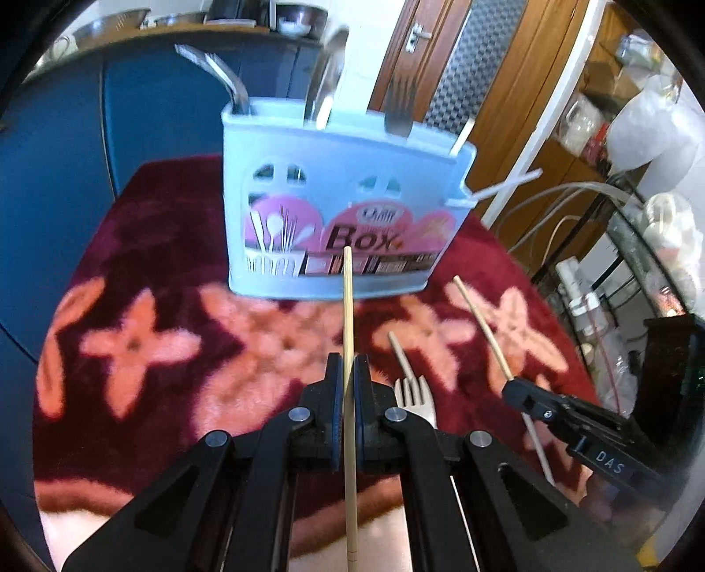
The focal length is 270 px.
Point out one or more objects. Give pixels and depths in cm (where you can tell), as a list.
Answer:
- light blue utensil holder [348, 211]: 16.5 cm
- chopstick [348, 308]

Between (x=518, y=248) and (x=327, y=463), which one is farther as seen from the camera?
(x=518, y=248)

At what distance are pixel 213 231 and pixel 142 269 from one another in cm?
8.2

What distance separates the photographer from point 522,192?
112.2 centimetres

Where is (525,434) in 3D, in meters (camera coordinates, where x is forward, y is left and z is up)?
(0.177, -0.150, -0.123)

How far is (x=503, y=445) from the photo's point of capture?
61 millimetres

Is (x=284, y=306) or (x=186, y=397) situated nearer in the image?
(x=186, y=397)

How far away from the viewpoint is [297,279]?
0.673 feet

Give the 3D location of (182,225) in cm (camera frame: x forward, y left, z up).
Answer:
(23.8, 17.7, 7.1)

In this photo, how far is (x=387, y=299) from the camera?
24.3 cm

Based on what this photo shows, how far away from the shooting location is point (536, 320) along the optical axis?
289 millimetres

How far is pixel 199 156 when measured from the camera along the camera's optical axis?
1.108 feet

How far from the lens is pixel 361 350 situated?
198 mm

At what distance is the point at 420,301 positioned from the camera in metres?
0.25

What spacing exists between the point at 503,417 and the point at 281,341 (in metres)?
0.19

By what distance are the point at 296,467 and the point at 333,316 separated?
152 mm

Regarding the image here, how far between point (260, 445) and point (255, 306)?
0.15 metres

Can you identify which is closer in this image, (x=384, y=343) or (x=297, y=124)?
(x=297, y=124)
